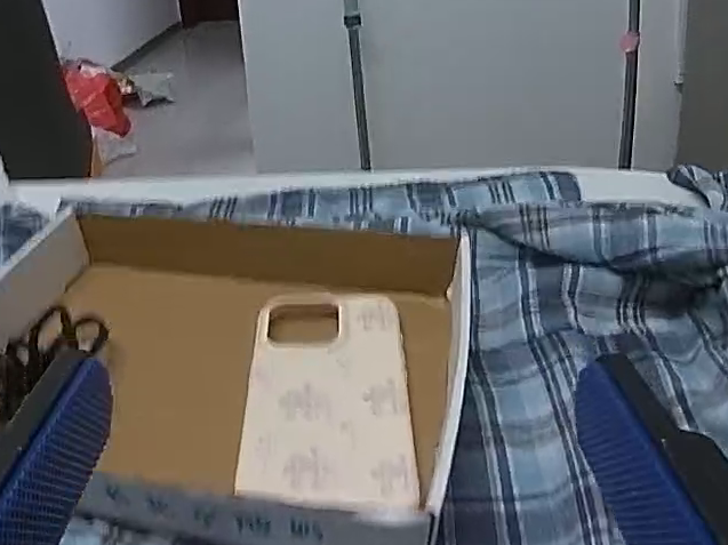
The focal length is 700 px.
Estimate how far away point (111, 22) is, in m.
3.41
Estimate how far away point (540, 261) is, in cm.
38.5
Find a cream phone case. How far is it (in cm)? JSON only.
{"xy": [329, 437], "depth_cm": 27.7}
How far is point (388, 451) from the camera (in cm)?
26.7
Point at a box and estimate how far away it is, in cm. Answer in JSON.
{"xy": [177, 293], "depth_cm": 39.5}
